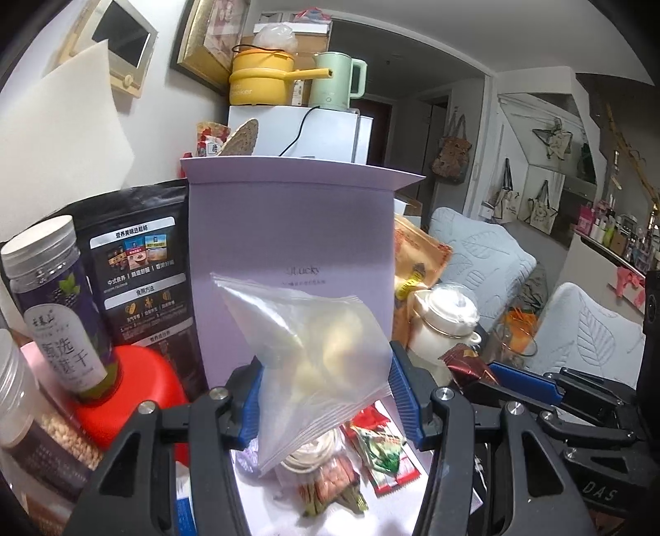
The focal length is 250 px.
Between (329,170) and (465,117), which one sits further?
(465,117)

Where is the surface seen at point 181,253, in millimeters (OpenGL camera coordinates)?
(-137, 24, -206)

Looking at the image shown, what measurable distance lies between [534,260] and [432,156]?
2646 millimetres

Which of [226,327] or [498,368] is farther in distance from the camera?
[226,327]

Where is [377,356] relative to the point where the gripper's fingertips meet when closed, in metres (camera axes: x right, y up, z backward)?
(0.021, 0.002, 0.028)

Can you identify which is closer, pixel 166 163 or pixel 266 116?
pixel 166 163

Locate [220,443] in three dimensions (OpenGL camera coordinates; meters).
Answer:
(-0.029, -0.045, -0.054)

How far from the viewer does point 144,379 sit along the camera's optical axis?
139 mm

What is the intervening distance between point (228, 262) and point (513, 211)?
2270 mm

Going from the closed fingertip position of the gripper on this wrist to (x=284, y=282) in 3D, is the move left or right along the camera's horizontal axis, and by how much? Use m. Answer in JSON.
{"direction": "left", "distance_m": 0.043}

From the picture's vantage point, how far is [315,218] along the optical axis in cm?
24.9

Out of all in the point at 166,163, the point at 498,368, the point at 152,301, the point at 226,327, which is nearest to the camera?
the point at 498,368

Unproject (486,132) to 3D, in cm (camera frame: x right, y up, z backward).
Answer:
(116.9, 108.7, -138.0)

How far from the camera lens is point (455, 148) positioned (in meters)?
1.768

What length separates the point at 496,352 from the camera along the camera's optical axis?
30.9cm

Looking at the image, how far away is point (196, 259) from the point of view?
0.212 metres

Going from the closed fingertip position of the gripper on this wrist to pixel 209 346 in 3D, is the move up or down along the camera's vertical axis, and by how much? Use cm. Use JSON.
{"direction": "down", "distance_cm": 3.2}

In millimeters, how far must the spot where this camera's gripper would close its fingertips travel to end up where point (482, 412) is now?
84

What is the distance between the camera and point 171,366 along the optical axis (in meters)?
0.218

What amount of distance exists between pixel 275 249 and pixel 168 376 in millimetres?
151

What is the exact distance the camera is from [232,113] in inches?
27.06

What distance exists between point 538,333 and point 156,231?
637 millimetres

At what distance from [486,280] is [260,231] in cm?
58.6

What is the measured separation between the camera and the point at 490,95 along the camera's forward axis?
48.18 inches

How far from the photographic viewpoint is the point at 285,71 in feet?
2.051

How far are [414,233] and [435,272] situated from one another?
5.7 cm

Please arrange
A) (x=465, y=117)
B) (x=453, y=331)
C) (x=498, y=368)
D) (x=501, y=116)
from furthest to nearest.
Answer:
(x=465, y=117)
(x=501, y=116)
(x=453, y=331)
(x=498, y=368)
